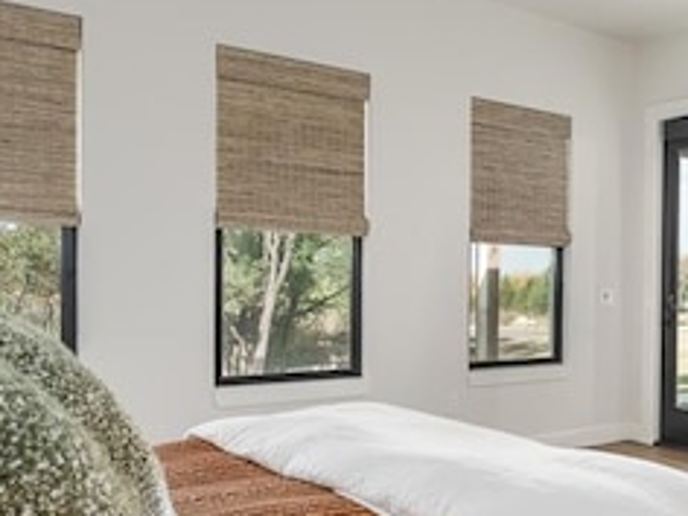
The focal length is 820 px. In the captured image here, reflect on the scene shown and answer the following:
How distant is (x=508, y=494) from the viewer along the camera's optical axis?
1.40 metres

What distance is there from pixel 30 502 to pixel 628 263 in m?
4.82

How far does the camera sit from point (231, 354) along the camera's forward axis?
4.03 m

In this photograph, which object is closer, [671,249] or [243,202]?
[243,202]

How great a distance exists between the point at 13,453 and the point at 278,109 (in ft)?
10.7

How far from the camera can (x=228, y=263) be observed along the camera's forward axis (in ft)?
13.3

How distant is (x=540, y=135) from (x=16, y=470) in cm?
436

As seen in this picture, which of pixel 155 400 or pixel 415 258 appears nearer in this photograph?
pixel 155 400

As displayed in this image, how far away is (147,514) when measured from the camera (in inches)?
51.8

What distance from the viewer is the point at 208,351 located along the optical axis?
388 cm

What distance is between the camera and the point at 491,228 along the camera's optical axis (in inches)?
185

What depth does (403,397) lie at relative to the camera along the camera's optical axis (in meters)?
4.37

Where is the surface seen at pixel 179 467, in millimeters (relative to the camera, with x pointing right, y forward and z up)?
(-365, 2078, -501)

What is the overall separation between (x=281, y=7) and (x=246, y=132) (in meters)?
0.64

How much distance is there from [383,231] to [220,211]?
859 mm

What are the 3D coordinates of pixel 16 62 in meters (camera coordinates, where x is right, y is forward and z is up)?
(-1.20, 3.54, 0.75)

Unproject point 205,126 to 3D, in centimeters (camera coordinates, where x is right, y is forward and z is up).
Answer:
(-56, 388, 58)

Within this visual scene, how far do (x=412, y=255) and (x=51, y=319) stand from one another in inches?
67.6

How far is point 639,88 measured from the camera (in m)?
5.21

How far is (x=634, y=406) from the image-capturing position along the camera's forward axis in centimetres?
514

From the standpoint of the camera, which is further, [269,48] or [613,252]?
[613,252]
